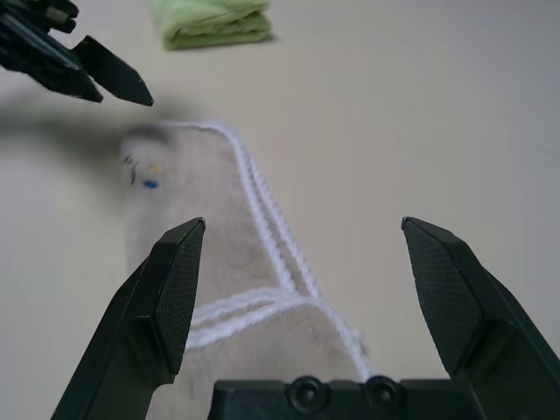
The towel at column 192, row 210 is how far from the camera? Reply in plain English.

Roughly 23.6 cm.

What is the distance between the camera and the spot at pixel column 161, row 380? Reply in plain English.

Close to 8.9 cm.

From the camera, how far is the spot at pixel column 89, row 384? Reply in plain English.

6.3 cm from the camera.

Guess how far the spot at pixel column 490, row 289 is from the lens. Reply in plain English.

It's 7.9 cm away.

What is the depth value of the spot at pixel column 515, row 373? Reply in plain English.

Around 6.9 cm.

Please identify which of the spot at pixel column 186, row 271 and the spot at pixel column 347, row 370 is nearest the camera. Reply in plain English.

I'd say the spot at pixel column 186, row 271.

